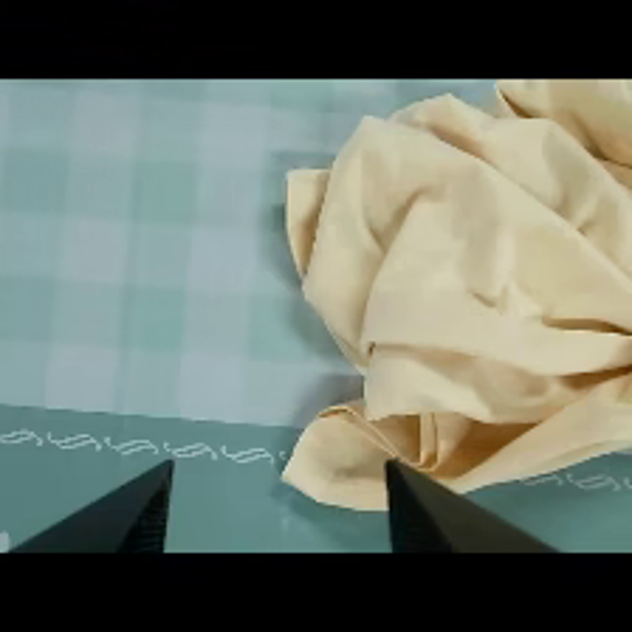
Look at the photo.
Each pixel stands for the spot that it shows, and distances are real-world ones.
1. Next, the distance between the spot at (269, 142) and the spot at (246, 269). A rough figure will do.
Approximately 8 centimetres.
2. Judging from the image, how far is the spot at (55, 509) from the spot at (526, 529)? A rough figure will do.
Looks like 28 centimetres.
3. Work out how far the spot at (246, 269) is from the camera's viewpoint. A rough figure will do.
Close to 40 centimetres.
